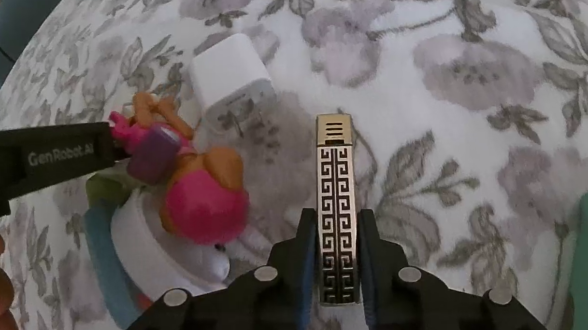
Q1. width of the silver lighter?
A1. 1.5 centimeters

Q2. Determine whether the silver lighter or the white wall charger is closer to the camera.
A2. the silver lighter

